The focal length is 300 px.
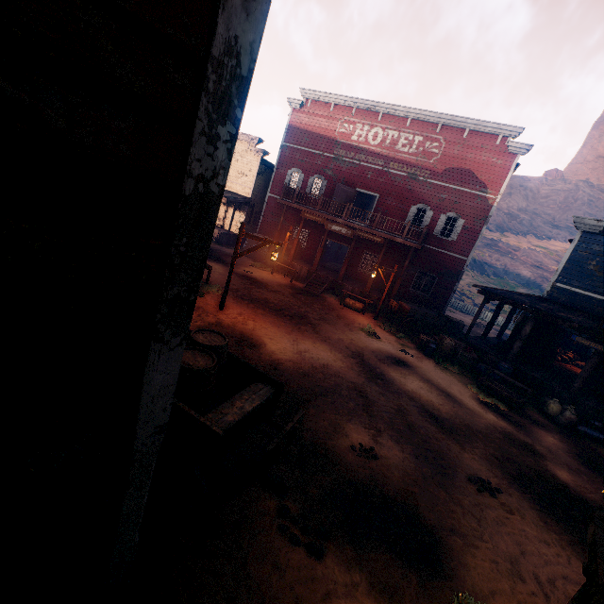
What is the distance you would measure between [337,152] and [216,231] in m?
11.5

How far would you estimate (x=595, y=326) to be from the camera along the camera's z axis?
1202cm

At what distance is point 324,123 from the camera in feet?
73.7

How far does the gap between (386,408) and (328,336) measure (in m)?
4.51

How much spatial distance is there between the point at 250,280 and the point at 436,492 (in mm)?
13302

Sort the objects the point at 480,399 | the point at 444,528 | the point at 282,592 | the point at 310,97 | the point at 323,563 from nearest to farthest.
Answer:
the point at 282,592 → the point at 323,563 → the point at 444,528 → the point at 480,399 → the point at 310,97

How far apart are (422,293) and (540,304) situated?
25.7 feet

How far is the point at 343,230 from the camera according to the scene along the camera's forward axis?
768 inches

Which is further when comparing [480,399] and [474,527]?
[480,399]

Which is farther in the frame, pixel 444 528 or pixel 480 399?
pixel 480 399

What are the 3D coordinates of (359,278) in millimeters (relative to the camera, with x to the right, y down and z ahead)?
(4307, -1744, 22781)

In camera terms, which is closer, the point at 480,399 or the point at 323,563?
the point at 323,563

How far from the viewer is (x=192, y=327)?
949cm

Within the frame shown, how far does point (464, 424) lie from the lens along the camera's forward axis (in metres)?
9.23

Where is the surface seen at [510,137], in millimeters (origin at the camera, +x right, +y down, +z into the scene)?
(12446, -9850, 18062)

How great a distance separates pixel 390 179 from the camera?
21.1m

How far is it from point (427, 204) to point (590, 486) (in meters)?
16.7

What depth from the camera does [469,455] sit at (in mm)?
7727

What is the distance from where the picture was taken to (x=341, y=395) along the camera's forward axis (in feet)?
27.8

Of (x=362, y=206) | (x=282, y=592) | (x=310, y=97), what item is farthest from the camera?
(x=362, y=206)

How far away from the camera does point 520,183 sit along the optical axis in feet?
218

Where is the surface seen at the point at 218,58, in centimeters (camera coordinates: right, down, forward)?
(-29, -86, 106)

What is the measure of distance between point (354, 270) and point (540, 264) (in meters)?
43.8
